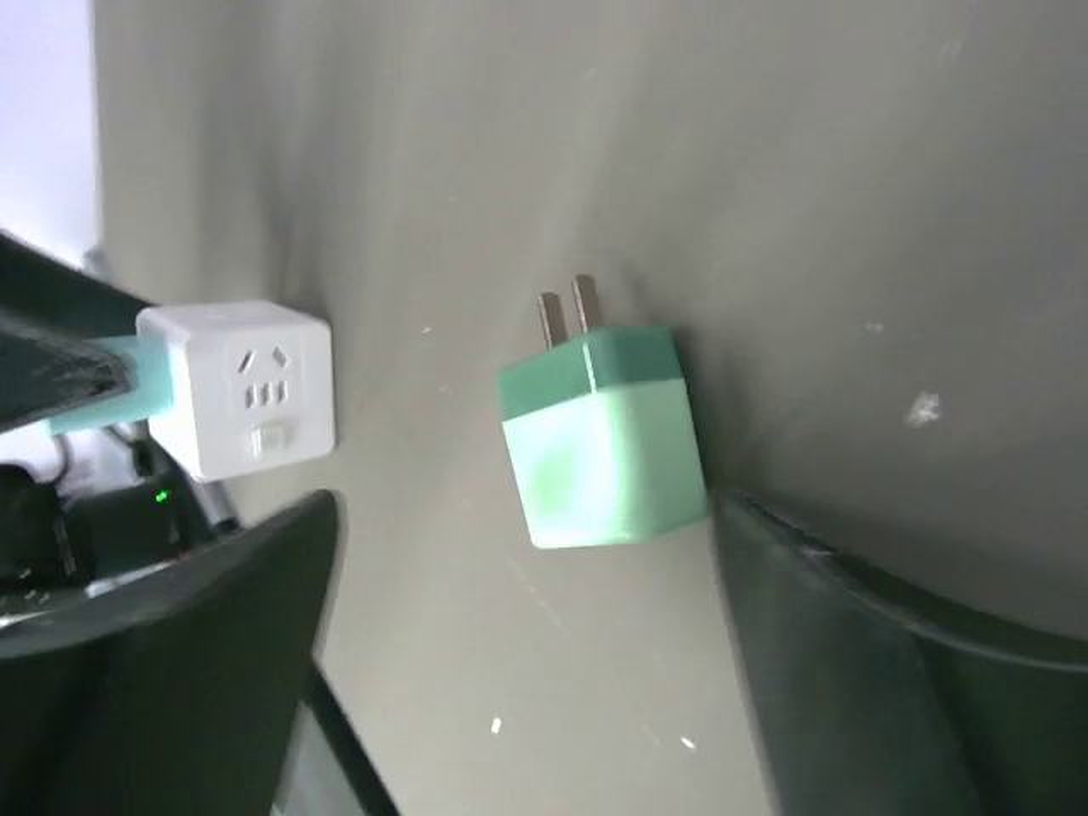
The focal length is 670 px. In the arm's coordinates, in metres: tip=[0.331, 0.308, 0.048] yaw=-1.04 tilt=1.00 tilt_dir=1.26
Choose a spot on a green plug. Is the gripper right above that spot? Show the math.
Green plug: pixel (604, 434)
Spot straight below the gripper: (554, 495)
Gap right in the picture ≈ 0.015 m
Gap up in the picture ≈ 0.018 m
Picture right, in the arm's axes = (cos(yaw), sin(yaw)) = (cos(-1.04), sin(-1.04)) = (0.506, -0.862)
Picture up, in the arm's axes = (-sin(yaw), cos(yaw)) = (0.862, 0.506)
Move = gap right * picture right + gap up * picture up = 0.015 * (0.506, -0.862) + 0.018 * (0.862, 0.506) = (0.023, -0.004) m
Target = tip + move = (0.331, 0.308) + (0.023, -0.004) = (0.354, 0.304) m
Distance to move = sqrt(0.023^2 + (-0.004)^2) = 0.023 m
Lined up (within 0.02 m)? 0.023 >= 0.02, so no
